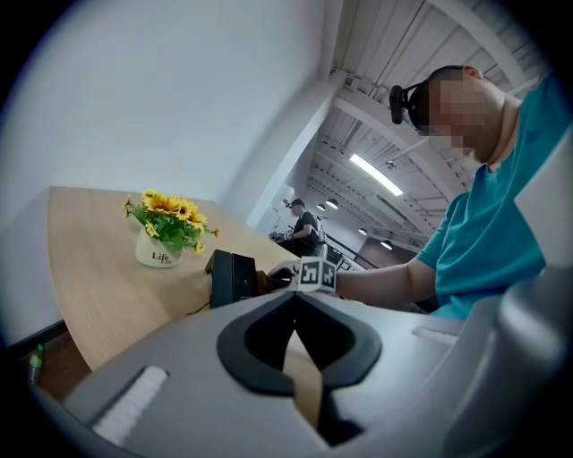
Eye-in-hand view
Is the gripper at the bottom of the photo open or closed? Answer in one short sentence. The gripper is open.
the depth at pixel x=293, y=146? The camera's distance to pixel x=293, y=146 comes out to 124 cm.
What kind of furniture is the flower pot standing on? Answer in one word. Table
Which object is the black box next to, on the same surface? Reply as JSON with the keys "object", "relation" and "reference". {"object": "black box", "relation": "next to", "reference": "pot of yellow flowers"}
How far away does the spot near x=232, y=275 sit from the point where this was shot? The estimated depth of the spot near x=232, y=275 from the camera is 30 cm.
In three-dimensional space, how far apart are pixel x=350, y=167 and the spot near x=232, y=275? The segment joining pixel x=350, y=167 and the spot near x=232, y=275 has a length of 372 cm.
